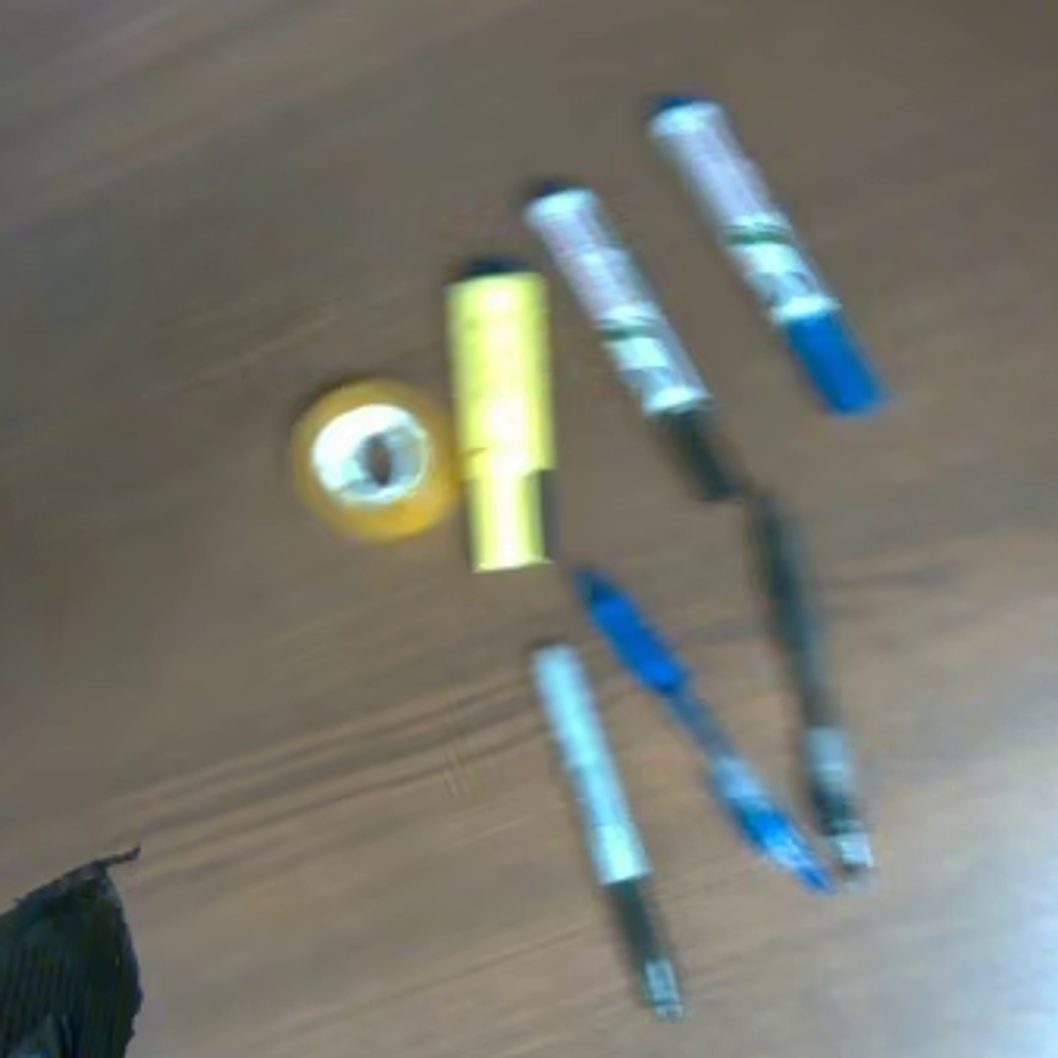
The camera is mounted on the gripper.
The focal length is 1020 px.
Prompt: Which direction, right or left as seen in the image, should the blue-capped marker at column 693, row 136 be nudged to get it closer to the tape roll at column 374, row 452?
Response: Left.

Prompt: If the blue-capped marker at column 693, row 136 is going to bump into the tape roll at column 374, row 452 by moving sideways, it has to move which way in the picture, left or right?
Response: Left.

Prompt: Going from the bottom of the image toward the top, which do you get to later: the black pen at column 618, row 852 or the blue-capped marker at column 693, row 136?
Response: The blue-capped marker.

